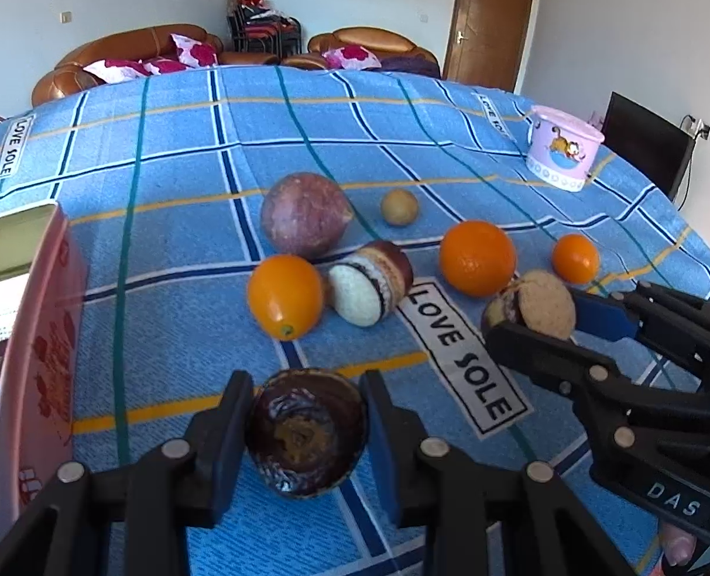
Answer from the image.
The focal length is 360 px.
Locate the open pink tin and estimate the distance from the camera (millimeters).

41,324, 99 mm

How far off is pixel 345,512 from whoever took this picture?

106 mm

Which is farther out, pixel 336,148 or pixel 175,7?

pixel 175,7

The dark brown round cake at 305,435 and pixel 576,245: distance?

229 mm

